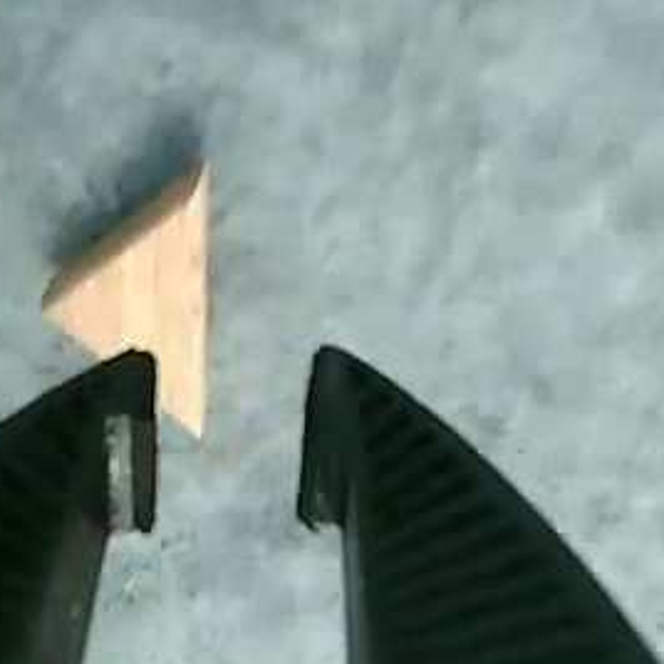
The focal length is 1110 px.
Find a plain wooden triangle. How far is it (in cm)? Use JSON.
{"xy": [132, 293], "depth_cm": 16.4}
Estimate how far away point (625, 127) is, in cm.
15.3
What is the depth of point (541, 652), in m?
0.083
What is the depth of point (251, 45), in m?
0.150
